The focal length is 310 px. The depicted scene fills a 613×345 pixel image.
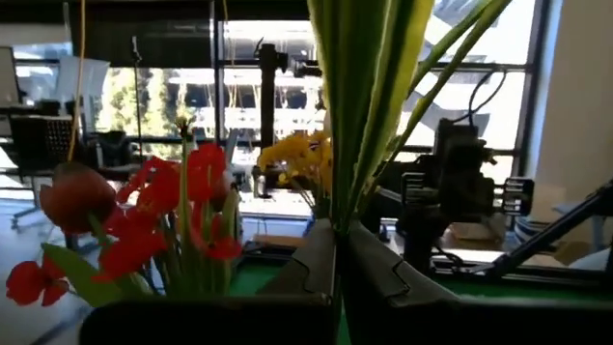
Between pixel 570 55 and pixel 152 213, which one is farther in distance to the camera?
pixel 570 55

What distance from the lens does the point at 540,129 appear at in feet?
9.389

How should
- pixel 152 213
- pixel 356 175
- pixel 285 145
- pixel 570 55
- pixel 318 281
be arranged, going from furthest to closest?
pixel 570 55 > pixel 285 145 > pixel 152 213 > pixel 356 175 > pixel 318 281

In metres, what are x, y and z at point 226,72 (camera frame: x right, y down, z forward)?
(-0.827, -1.025, 3.236)

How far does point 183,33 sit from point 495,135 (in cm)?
337.7

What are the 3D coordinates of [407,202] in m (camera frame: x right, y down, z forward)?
(0.185, 0.055, 0.569)

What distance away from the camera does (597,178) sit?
277.9 centimetres

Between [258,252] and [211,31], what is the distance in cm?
307.0

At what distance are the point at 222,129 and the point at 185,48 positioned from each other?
0.890 m

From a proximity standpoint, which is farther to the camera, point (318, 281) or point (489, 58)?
point (489, 58)

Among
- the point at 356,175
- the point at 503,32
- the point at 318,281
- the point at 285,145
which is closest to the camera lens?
the point at 318,281

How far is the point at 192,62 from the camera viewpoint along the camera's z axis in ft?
10.649

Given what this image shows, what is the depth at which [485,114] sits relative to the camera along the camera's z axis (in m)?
3.197

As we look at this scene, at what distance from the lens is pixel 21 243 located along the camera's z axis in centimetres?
263.2

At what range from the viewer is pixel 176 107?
3.341 m

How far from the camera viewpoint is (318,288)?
0.058m

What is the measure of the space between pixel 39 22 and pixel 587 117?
524.7cm

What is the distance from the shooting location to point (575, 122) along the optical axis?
109.41 inches

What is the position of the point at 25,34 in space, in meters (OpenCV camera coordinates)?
(-2.782, -1.366, 3.115)

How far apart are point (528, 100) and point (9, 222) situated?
17.296ft

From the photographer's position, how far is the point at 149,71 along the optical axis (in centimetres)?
329.9

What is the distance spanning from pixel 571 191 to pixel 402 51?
143.98 inches

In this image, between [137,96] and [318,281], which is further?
[137,96]
